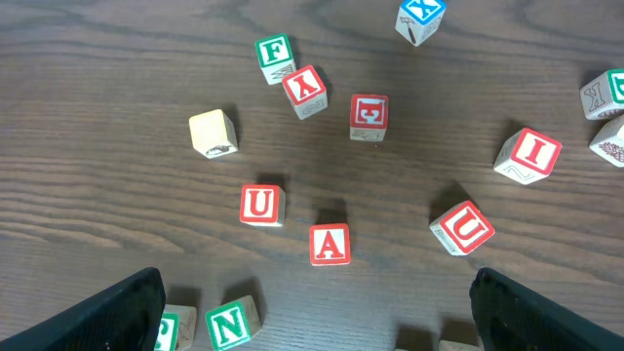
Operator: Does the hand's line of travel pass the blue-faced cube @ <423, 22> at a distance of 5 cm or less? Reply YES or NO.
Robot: NO
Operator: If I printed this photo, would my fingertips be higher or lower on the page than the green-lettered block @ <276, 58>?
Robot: lower
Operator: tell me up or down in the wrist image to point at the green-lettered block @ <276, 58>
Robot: up
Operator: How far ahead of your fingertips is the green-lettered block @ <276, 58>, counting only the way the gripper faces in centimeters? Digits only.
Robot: 23
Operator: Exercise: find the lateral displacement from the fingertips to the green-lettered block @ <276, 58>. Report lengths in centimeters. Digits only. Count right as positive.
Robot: -3
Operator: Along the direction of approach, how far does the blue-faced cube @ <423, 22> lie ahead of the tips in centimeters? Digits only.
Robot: 24
